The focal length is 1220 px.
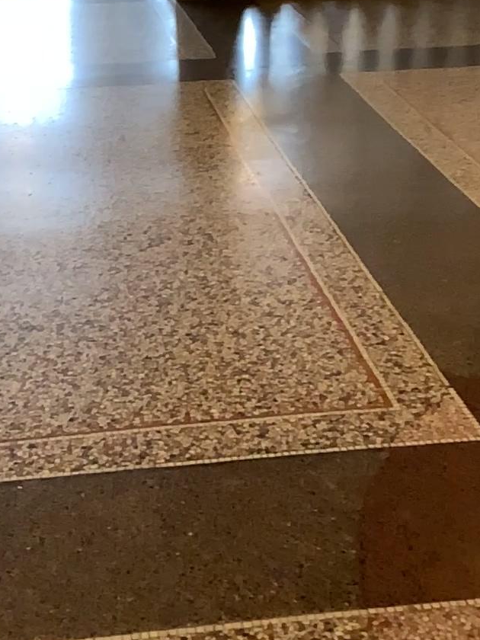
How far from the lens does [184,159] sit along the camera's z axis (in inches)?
194

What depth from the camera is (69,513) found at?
2.64 metres

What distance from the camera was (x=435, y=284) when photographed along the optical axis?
376 cm

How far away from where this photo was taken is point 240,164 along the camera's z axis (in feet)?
15.9

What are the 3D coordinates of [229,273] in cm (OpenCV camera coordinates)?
(-3, -15, 384)

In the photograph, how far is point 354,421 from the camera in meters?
2.99

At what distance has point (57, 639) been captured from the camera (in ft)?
7.44

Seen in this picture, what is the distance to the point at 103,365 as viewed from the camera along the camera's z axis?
129 inches

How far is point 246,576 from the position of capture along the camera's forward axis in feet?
8.01

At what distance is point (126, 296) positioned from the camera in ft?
12.1
